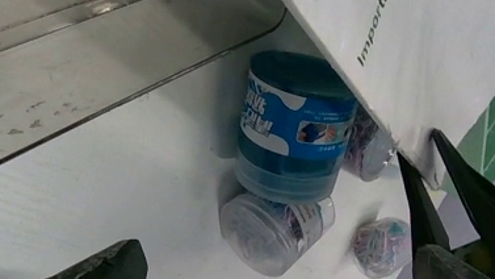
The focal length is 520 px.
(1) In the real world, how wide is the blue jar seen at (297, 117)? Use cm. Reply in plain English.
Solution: The width across the blue jar seen at (297, 117) works out to 5.9 centimeters.
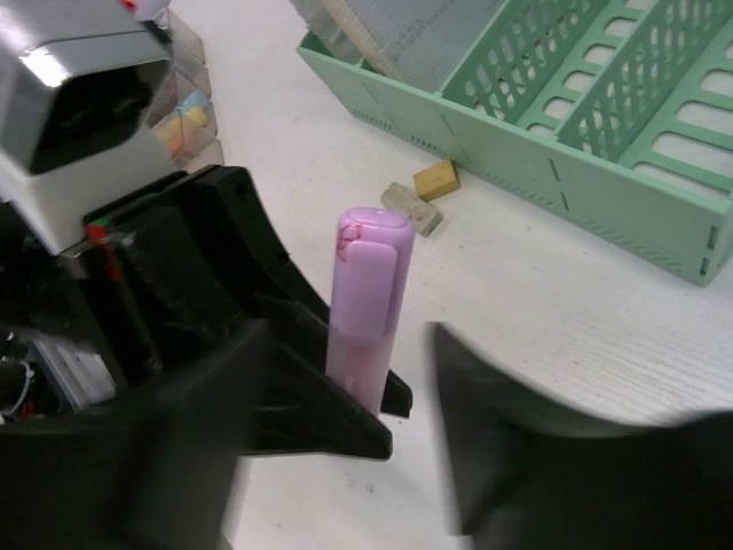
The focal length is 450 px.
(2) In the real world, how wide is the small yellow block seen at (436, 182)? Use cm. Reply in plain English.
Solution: The width across the small yellow block seen at (436, 182) works out to 2.3 centimeters.
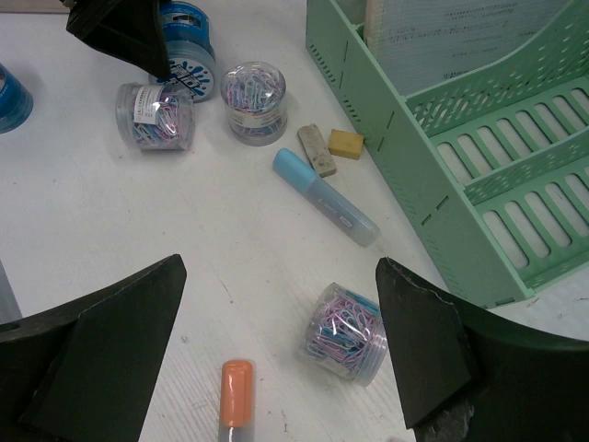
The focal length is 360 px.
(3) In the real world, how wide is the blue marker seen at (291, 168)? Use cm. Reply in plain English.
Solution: The width across the blue marker seen at (291, 168) works out to 2.2 centimeters.
